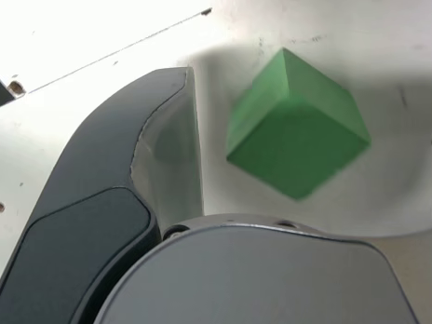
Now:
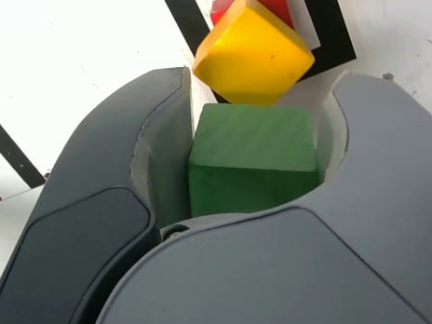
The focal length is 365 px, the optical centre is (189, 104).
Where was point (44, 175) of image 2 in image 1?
[8, 86]
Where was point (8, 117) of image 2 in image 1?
out of view
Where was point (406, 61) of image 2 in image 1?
out of view
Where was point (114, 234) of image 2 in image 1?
on the gripper
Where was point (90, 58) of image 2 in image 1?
out of view
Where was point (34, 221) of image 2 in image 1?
on the gripper
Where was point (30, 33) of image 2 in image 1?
out of view
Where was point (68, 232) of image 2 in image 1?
on the gripper
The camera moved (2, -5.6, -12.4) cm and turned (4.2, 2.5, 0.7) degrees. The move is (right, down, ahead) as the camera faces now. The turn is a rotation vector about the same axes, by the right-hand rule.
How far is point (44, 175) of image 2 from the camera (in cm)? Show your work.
Same point in image 1: (8, 86)
Lens distortion: small
Without the rotation = (8, 86) rotated by (-4.2, -2.5, -0.7) degrees = (-12, 115)
Shift in y = 115 - 175 = -60 px
Pixels from centre = 115 - 104 = 11 px
Depth = (focal length * move down - pixels from centre * move ahead) / shift = (365 * (-5.6) - 11 * (-12.4)) / (-60) = (-2044 - (-136.4)) / (-60) = -1907.6 / (-60) = 31.8 cm
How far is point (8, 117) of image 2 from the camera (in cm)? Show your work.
Same point in image 1: out of view, so can't triangulate
Depth ≈ 29.1 cm
